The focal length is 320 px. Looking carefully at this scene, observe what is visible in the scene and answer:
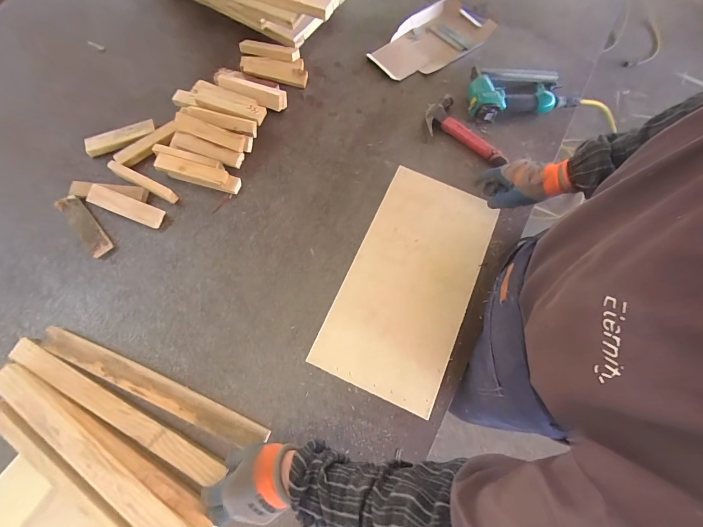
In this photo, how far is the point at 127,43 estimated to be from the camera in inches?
31.85

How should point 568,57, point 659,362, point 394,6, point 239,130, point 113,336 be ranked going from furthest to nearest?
point 394,6 → point 568,57 → point 239,130 → point 113,336 → point 659,362

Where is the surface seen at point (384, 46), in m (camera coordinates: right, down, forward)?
(0.085, -0.568, 0.836)

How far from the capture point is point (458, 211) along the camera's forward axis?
65.9cm

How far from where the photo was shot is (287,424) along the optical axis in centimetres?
54.4

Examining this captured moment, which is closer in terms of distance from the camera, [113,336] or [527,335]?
[527,335]

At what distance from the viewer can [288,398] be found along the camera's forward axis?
0.558 m

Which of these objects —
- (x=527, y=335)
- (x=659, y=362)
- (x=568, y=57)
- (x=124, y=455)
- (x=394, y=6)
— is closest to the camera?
(x=659, y=362)

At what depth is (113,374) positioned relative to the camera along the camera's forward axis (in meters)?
0.547

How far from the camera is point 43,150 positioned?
772 millimetres

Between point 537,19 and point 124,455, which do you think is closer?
point 124,455

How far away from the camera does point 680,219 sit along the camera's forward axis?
0.709 ft

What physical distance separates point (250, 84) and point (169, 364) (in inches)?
24.74

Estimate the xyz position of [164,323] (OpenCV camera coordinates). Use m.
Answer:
(-0.346, 0.110, 0.589)

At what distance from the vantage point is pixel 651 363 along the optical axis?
0.207 m

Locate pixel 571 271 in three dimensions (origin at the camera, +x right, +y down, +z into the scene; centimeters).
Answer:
(21.9, 0.8, 31.8)

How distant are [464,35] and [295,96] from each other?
1.608 feet

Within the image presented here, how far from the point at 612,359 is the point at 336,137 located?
2.190ft

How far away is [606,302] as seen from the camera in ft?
0.823

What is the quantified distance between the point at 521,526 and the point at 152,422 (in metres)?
0.545

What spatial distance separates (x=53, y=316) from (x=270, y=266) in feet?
1.348

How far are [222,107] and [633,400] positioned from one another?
80.8 centimetres
